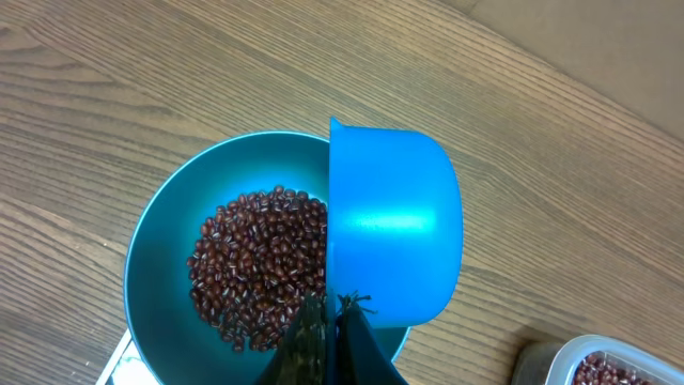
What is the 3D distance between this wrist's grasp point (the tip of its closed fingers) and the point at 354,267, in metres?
0.015

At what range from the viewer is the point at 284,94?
32.8 cm

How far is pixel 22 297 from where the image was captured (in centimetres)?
25.5

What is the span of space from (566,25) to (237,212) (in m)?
0.372

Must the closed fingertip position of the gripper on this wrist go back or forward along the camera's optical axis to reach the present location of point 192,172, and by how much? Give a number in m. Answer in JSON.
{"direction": "forward", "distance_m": 0.112}

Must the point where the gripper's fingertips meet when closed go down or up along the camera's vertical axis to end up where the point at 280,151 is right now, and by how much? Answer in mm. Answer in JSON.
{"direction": "up", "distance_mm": 61}

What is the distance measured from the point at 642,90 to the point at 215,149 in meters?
0.454

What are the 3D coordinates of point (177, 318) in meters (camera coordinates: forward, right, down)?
(0.220, -0.103, 0.081)

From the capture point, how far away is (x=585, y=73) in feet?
1.285

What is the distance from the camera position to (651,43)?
1.093 feet

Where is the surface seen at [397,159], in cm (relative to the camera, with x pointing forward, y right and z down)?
(11.2, 1.9, -1.0)

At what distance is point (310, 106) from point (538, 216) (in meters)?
0.259

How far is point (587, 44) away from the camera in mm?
360

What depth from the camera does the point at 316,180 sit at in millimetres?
255

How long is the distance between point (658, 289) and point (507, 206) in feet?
0.646

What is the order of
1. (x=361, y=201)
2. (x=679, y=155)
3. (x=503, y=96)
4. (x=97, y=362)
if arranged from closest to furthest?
(x=361, y=201), (x=97, y=362), (x=503, y=96), (x=679, y=155)

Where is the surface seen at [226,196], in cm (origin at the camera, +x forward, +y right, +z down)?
(25.0, -8.1, 0.4)

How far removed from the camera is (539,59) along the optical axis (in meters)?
0.398

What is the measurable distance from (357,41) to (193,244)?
0.826 ft

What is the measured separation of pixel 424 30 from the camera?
37.4 cm

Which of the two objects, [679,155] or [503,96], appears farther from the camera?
[679,155]

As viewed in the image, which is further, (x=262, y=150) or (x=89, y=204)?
(x=89, y=204)

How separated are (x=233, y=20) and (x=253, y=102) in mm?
85

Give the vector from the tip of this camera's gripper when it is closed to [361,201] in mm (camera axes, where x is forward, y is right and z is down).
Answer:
(9, 7, -32)

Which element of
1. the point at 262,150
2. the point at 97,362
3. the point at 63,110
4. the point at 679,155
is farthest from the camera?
the point at 679,155

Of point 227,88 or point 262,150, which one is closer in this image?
point 262,150

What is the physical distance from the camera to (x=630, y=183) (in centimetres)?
39.1
